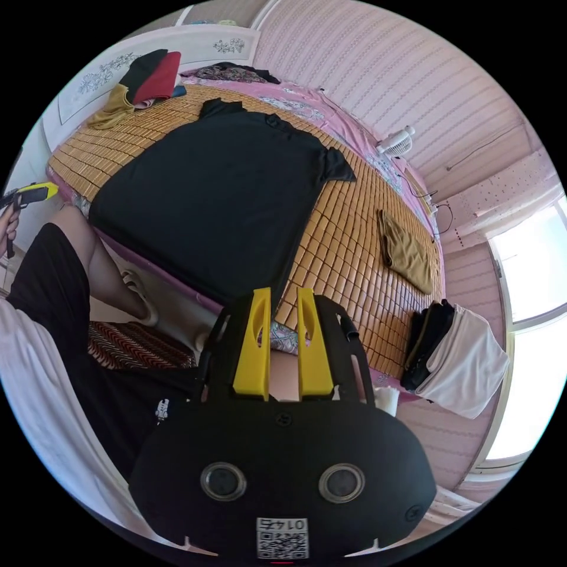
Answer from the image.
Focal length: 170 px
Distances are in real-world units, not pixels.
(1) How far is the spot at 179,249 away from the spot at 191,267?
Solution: 4.3 cm
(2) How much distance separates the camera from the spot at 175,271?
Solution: 26.7 cm
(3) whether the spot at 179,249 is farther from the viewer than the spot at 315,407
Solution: yep
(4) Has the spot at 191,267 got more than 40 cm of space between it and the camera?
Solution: nope
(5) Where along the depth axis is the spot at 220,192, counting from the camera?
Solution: 31.3 cm
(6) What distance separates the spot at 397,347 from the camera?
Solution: 41.8 cm
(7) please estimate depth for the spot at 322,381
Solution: 6.0 cm
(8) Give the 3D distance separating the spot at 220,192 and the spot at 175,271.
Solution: 19.3 cm
